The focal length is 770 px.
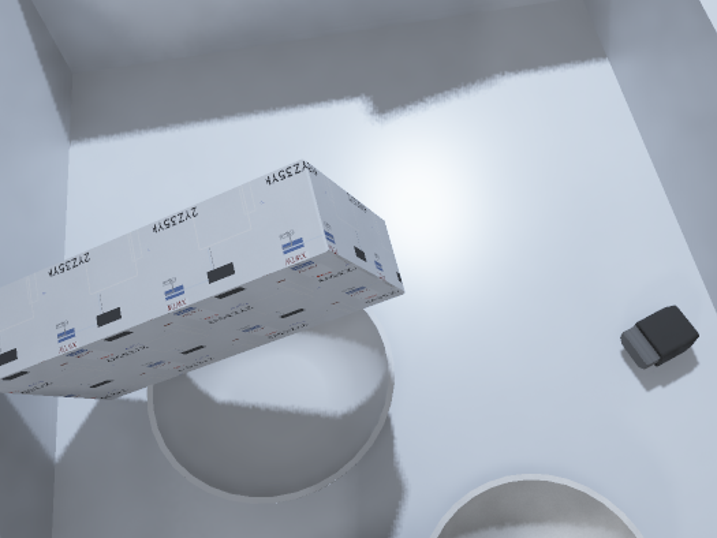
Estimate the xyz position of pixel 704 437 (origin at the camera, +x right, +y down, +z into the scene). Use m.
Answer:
(0.182, 0.089, 0.399)

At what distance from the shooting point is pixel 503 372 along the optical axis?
0.425 meters

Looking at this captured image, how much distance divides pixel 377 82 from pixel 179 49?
0.144 meters

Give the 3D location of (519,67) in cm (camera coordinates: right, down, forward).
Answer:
(11.3, -14.1, 53.3)

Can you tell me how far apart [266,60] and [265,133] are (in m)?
0.066

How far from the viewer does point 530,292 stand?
0.447 metres

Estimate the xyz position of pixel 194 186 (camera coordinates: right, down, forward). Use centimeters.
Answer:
(-10.6, -5.4, 50.2)

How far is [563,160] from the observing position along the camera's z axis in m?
0.492

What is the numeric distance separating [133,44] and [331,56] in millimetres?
138

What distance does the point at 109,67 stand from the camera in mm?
558

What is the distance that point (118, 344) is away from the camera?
32.1 cm

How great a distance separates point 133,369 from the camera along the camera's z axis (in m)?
0.362

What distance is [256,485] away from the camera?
389mm

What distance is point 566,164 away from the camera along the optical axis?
0.490 m

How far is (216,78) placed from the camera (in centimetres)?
54.7

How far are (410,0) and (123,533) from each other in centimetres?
38.9
